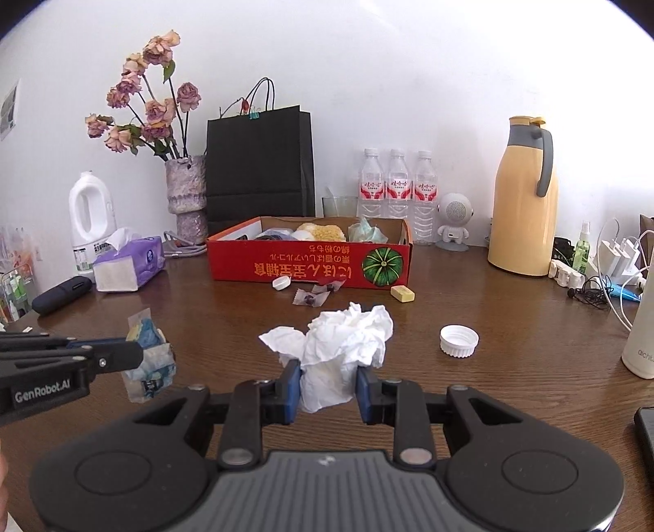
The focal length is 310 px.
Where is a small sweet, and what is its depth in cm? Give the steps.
Location: (400, 292)
Edges: (392, 286), (412, 301)
Apparent size = √((412 − 392)² + (301 − 286)²) = 25 px
Actual size ≈ 3.5 cm
Distance = focal length × actual size ÷ apparent size = 310 × 3.5 ÷ 25 = 43.4 cm
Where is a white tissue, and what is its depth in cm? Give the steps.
Location: (341, 340)
Edges: (320, 313), (349, 400)
Apparent size = √((349 − 320)² + (400 − 313)²) = 92 px
Actual size ≈ 4.2 cm
Distance = focal length × actual size ÷ apparent size = 310 × 4.2 ÷ 92 = 14.2 cm
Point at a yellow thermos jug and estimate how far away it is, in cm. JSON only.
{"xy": [525, 204], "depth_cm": 45.6}
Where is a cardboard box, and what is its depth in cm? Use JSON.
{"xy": [366, 264], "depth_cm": 43.2}
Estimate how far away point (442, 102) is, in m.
0.591
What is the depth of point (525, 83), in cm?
51.1
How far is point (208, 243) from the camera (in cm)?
46.2
